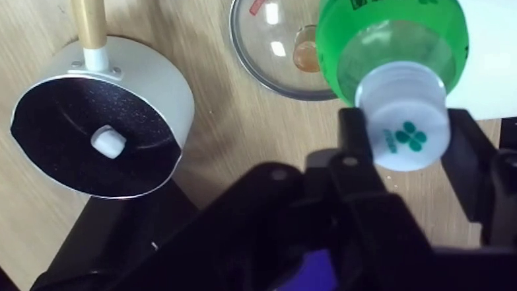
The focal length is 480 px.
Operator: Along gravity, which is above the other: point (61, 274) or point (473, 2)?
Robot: point (61, 274)
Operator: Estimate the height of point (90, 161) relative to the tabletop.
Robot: 4.5 cm
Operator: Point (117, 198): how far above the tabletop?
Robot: 8.9 cm
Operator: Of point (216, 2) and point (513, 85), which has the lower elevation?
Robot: point (216, 2)
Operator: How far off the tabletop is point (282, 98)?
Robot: 0.0 cm
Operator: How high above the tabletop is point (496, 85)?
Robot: 4.6 cm
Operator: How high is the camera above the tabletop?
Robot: 44.4 cm
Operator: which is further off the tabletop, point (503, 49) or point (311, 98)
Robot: point (503, 49)
